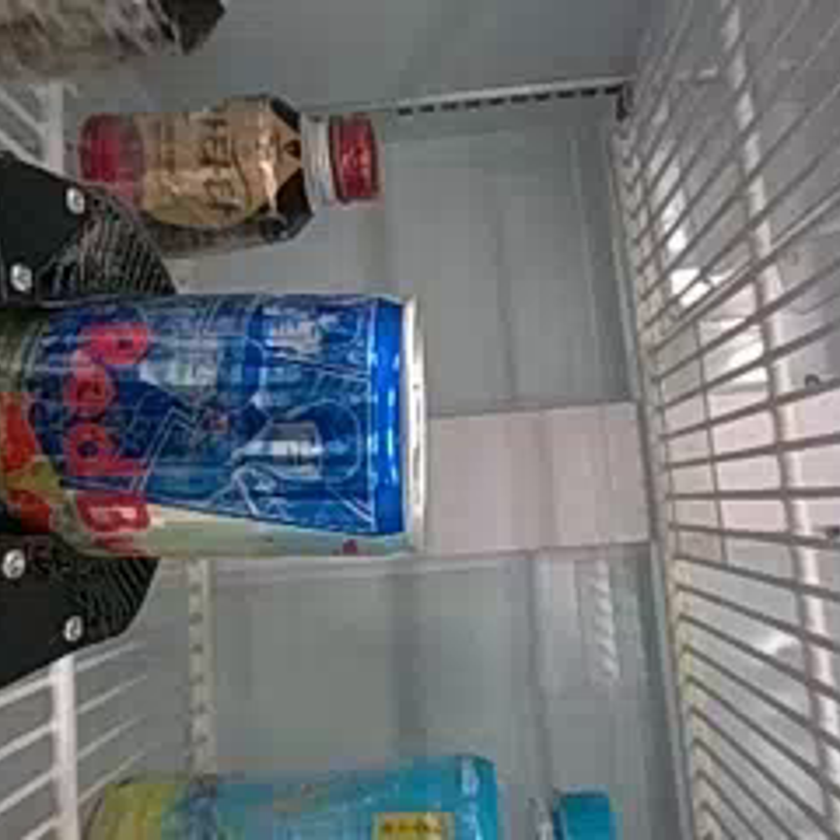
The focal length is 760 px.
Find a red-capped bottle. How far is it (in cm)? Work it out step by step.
Pixel: (225, 169)
Opposite edges: (223, 108), (240, 246)
Apparent size = √((240 - 223)² + (246 - 108)²) = 139 px
Actual size ≈ 5.9 cm
Distance from the camera = focal length × actual size / apparent size = 760 × 5.9 / 139 = 32.3 cm
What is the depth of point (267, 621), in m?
0.470
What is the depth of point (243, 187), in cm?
32.6
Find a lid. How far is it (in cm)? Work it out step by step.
Pixel: (341, 141)
Opposite edges: (337, 117), (345, 201)
Apparent size = √((345 - 337)² + (201 - 117)²) = 84 px
Actual size ≈ 3.6 cm
Distance from the camera = focal length × actual size / apparent size = 760 × 3.6 / 84 = 32.6 cm
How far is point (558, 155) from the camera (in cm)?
49.0
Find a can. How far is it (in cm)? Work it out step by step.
Pixel: (166, 428)
Opposite edges: (101, 302), (101, 554)
Apparent size = 554 - 302 = 252 px
Actual size ≈ 4.8 cm
Distance from the camera = focal length × actual size / apparent size = 760 × 4.8 / 252 = 14.5 cm
